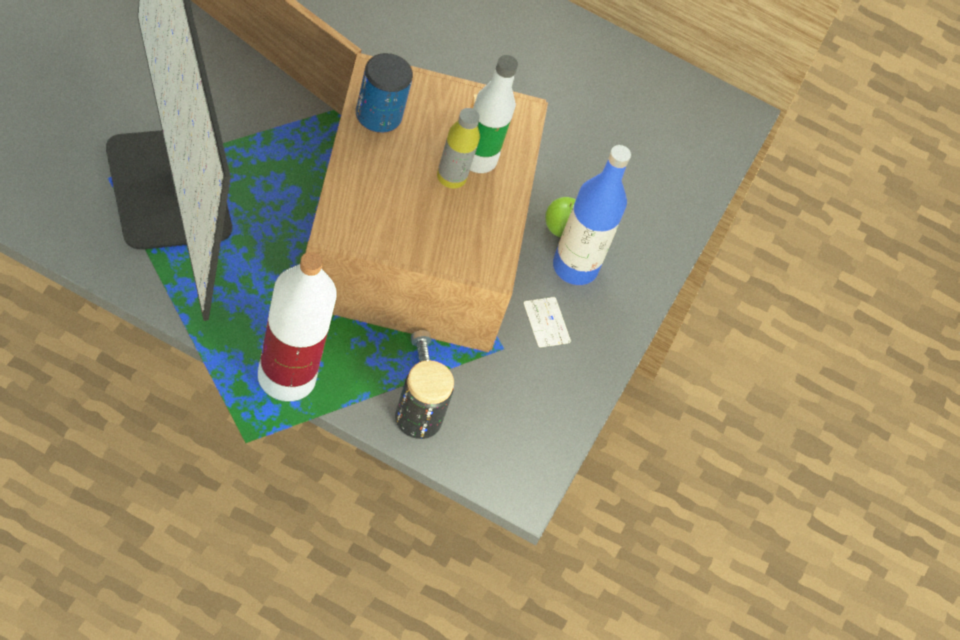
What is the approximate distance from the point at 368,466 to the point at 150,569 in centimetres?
48.2

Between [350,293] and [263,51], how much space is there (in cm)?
52.3

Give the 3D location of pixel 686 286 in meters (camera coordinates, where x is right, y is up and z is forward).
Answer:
(0.403, 0.065, 4.168)

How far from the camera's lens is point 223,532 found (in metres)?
4.08

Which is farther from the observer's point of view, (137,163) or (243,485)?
(243,485)

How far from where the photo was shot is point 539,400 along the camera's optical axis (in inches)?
129.35

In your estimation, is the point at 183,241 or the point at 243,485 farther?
the point at 243,485

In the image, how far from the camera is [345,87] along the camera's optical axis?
3.45 metres

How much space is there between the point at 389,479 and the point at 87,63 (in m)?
1.13

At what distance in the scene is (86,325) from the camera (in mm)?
4263

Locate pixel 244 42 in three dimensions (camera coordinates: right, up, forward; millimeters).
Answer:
(-392, 462, 3555)

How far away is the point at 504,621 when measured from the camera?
408.5 cm

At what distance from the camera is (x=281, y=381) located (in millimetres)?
3155

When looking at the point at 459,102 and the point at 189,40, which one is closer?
the point at 189,40

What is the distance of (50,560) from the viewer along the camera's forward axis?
3977mm

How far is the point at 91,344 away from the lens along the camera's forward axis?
4242 mm

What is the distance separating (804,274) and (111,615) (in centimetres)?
169.7
